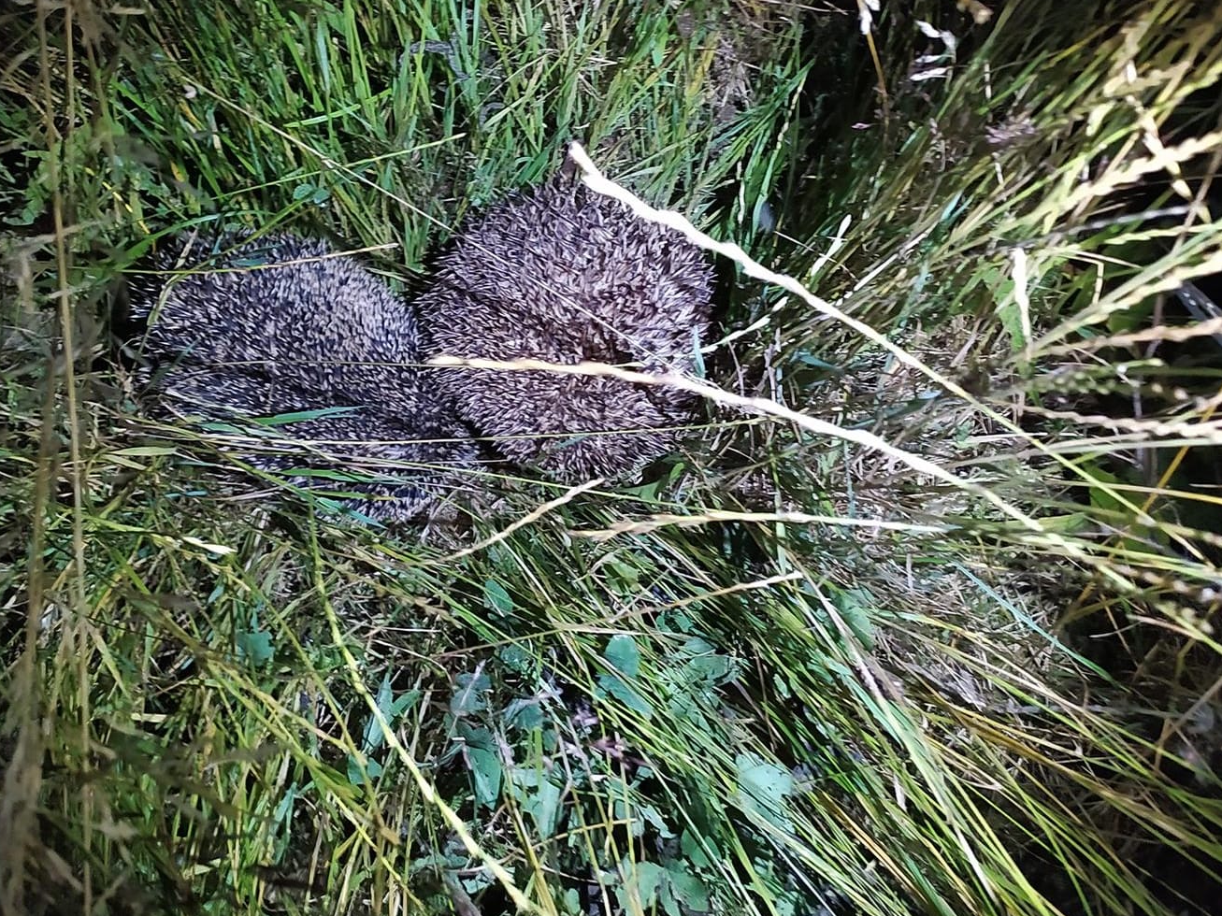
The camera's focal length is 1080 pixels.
Figure out the length of the hedgehog at column 299, row 365. In cm, please. Digits only. 23.0
how wide would u say the hedgehog at column 299, row 365 is
In cm, please. Digits only. 14.5
